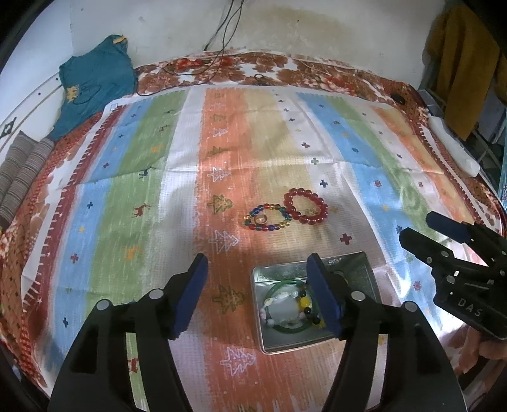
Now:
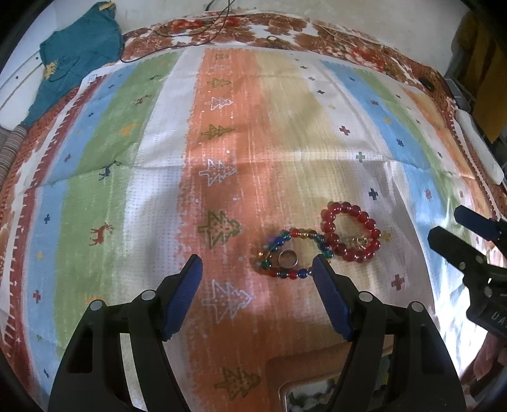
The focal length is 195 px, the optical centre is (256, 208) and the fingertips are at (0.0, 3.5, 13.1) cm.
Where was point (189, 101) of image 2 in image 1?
[198, 131]
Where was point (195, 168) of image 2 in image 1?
[205, 172]
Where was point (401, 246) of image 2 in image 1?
[347, 216]
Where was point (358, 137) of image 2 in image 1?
[316, 148]
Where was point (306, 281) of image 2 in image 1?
[274, 233]
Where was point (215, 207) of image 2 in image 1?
[218, 192]
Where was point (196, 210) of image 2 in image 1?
[206, 195]
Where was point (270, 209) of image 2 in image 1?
[251, 194]
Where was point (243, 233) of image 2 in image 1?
[234, 207]
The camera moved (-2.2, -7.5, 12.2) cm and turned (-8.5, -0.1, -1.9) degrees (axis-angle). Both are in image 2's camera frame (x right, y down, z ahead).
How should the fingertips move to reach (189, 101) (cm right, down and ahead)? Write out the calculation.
Same point in image 1: (198, 131)
Lens distortion: too large to triangulate
Depth ≈ 26.2 cm
Right of the camera ≈ -10.8 cm
Down from the camera ≈ -17.0 cm
From the fingertips = (right, down, depth) − fingertips = (-10.8, -17.0, 26.2) − (0.0, 3.5, 13.1) = (-10.8, -20.5, 13.1) cm
Would closing now pinch that exact spot? no
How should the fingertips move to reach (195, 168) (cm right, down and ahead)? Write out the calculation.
Same point in image 1: (205, 172)
Lens distortion: small
Corrected for the turn = (205, 172) rotated by (8.5, 0.1, 1.9) degrees = (205, 139)
Disparity in y = 139 − 168 = -29 px
Pixels from centre = 139 − 208 = -69 px
Depth = (focal length × move down − pixels from centre × move ahead) ÷ disparity = (195 × (-7.5) − (-69) × 12.2) ÷ (-29) = (-1462.5 − (-841.8)) ÷ (-29) = -620.7 ÷ (-29) = 21.4 cm
Right of the camera ≈ -7.0 cm
Down from the camera ≈ -4.7 cm
From the fingertips = (right, down, depth) − fingertips = (-7.0, -4.7, 21.4) − (0.0, 3.5, 13.1) = (-7.0, -8.2, 8.3) cm
Would closing now pinch that exact spot? no
